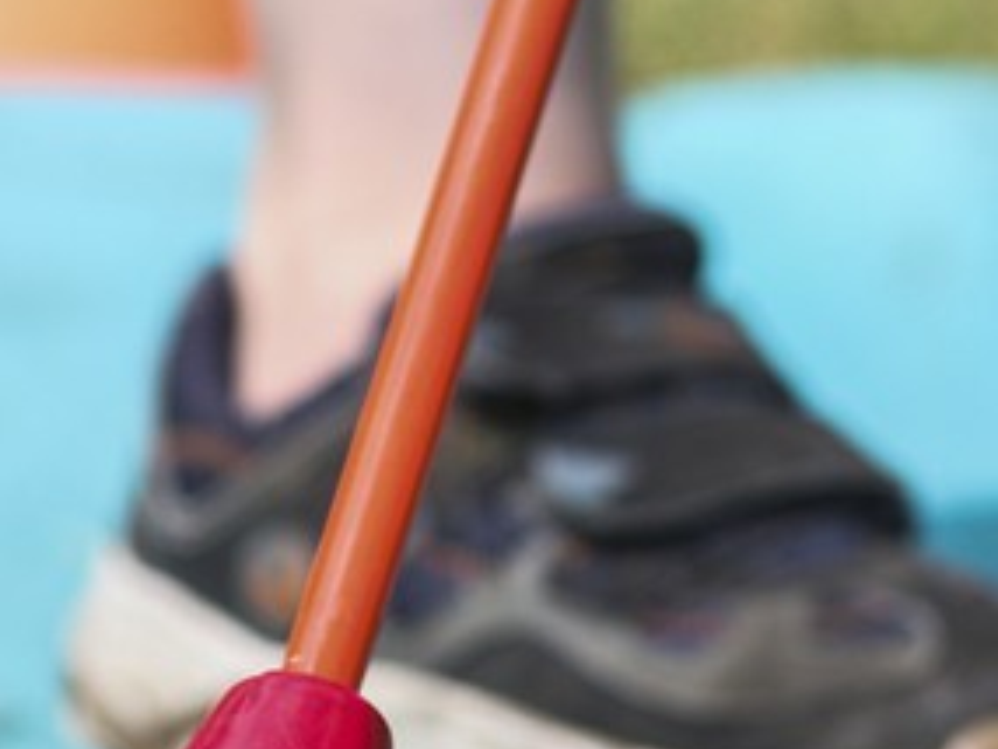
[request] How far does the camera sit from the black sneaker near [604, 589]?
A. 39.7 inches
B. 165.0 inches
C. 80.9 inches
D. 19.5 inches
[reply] A.
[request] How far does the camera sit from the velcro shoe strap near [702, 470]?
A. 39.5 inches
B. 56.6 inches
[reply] A.
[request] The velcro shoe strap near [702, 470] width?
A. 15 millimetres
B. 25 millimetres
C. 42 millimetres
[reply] B.
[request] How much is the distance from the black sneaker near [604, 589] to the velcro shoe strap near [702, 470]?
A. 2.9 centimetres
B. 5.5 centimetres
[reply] A.
